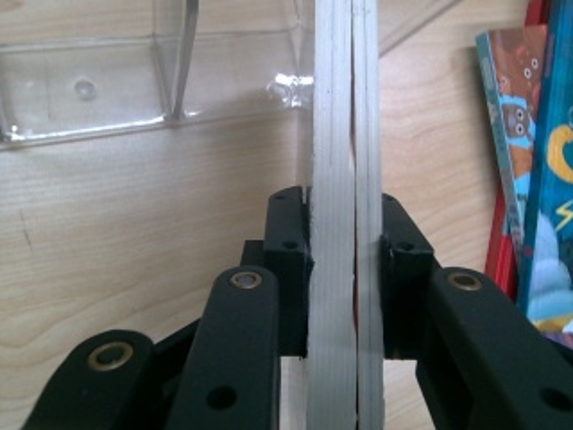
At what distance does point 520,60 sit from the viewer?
0.254 meters

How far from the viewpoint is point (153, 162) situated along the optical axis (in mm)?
206

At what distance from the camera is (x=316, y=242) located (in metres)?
0.083

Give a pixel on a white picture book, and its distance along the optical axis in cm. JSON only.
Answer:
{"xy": [333, 135], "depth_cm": 8.8}

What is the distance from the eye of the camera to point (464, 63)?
0.875ft

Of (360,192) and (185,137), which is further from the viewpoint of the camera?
(185,137)

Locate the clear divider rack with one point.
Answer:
[92, 85]

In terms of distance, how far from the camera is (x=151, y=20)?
20.6 cm

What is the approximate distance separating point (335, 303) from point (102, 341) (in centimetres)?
4.4

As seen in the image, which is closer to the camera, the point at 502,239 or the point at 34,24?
the point at 34,24

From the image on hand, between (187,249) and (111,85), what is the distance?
9.3 cm

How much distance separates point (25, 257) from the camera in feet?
0.617

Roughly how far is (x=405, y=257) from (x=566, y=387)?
36mm

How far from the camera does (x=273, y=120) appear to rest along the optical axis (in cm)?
22.5

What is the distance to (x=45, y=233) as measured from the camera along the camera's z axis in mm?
191

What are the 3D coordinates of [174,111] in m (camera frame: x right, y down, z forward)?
(-0.060, -0.055, 0.209)

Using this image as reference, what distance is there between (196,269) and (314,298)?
5.59 inches

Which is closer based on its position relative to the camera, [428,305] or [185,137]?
[428,305]

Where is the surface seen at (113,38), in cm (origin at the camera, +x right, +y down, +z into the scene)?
(-8.9, -9.1, 20.0)
